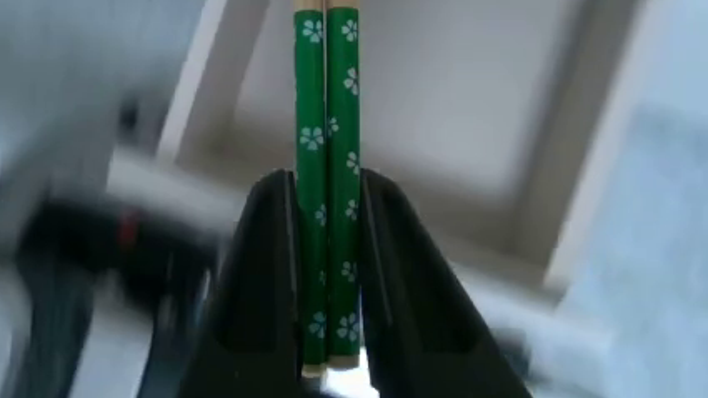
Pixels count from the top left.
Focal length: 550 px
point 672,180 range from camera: 94.9 cm
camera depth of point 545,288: 45.4 cm
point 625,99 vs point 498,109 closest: point 625,99
